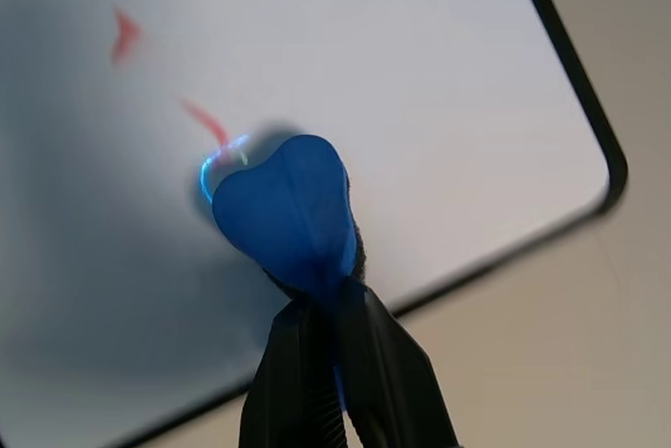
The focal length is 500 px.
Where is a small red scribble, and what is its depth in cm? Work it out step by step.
Location: (192, 108)
Edge pixels: (185, 99), (228, 142)
Apparent size = sqrt((228 - 185)**2 + (142 - 99)**2) = 61 px
Real size ~ 2.2 cm
Depth = focal length * real size / apparent size = 500 * 2.2 / 61 = 18.0 cm
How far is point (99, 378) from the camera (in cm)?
19.1
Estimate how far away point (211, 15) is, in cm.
17.7
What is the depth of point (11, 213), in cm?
18.2
